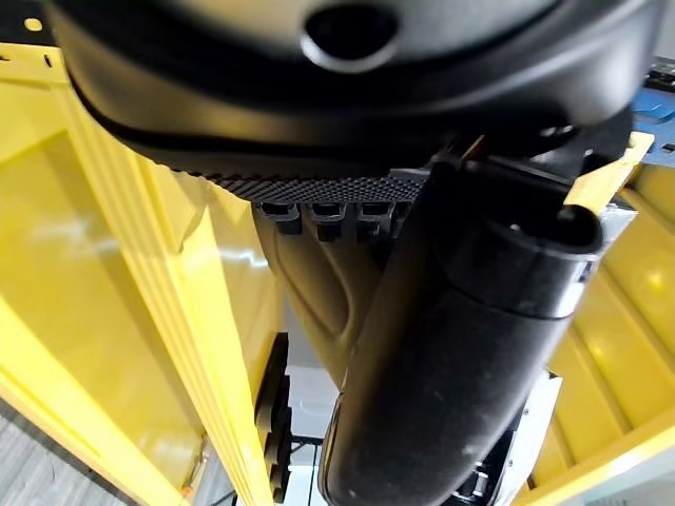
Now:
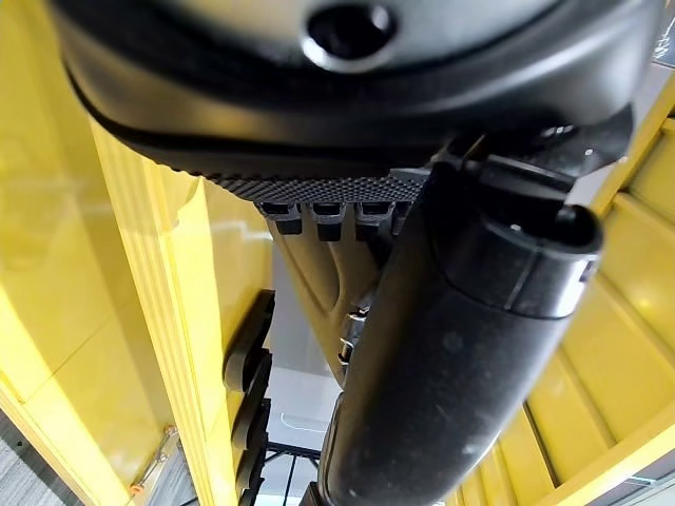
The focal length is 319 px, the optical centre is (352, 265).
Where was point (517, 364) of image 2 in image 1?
on the gripper
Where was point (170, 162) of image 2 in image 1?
on the gripper
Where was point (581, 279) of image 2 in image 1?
on the gripper
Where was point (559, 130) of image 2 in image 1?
on the gripper
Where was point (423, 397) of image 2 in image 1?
on the gripper
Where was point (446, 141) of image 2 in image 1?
on the gripper
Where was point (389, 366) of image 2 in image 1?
on the gripper
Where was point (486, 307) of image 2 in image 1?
on the gripper
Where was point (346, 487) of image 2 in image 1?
on the gripper
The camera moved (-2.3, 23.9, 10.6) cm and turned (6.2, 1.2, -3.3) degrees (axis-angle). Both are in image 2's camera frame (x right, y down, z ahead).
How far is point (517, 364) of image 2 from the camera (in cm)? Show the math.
In image 1: it moves with the camera, so can't triangulate
Estimated depth ≈ 7.0 cm
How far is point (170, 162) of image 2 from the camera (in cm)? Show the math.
In image 1: it moves with the camera, so can't triangulate
Estimated depth ≈ 7.2 cm
